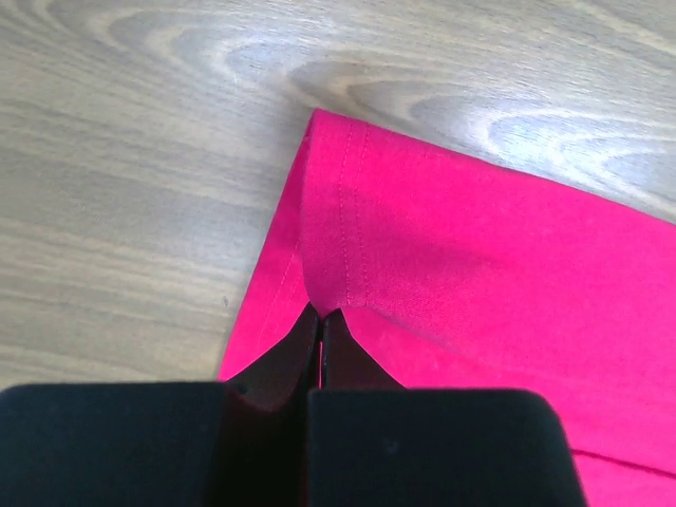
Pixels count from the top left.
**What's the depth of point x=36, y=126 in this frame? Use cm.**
about 16.8 centimetres

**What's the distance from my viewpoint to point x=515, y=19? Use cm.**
about 16.2 centimetres

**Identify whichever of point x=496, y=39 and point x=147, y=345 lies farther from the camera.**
point x=147, y=345

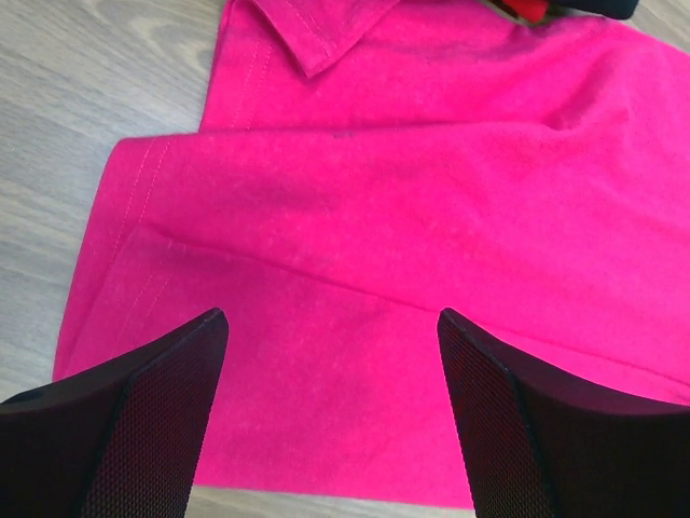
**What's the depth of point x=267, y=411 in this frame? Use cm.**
about 22.1 centimetres

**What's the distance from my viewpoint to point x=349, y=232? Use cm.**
about 22.6 centimetres

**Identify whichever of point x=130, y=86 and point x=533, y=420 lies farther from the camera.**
point x=130, y=86

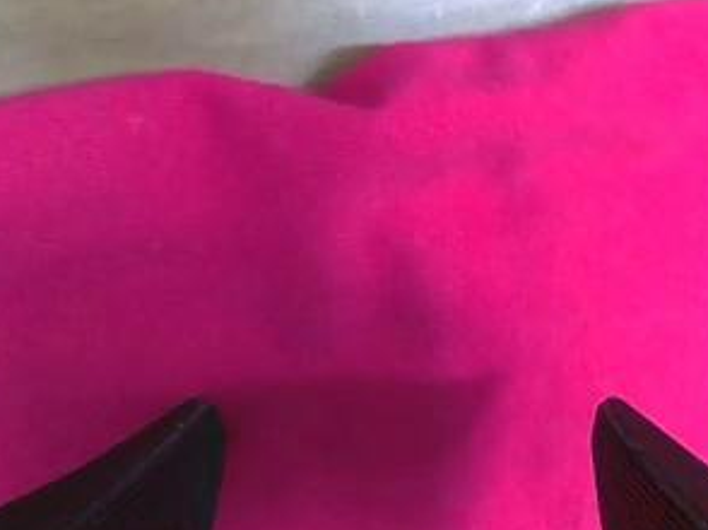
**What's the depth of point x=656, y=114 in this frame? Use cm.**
about 15.7 centimetres

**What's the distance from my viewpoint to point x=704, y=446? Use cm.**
about 17.6 centimetres

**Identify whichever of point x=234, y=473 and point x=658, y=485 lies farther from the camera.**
point x=234, y=473

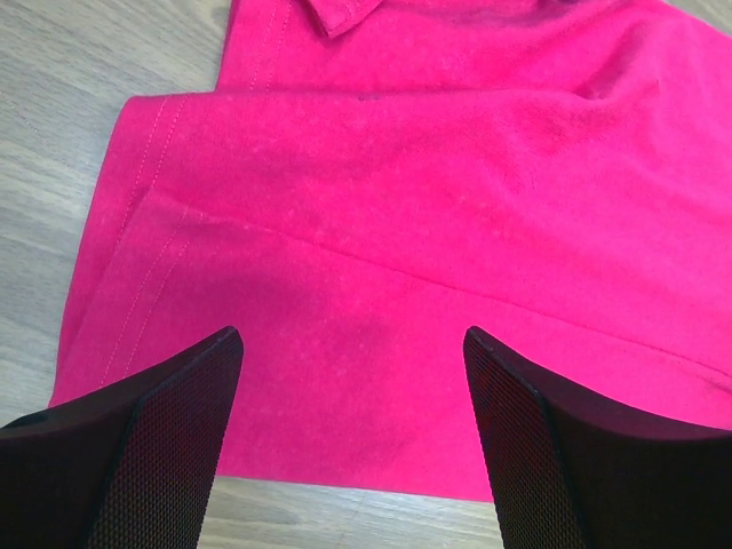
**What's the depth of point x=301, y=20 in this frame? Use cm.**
about 20.4 centimetres

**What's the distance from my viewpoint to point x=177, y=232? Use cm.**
about 19.1 centimetres

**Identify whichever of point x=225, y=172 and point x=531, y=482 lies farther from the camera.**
point x=225, y=172

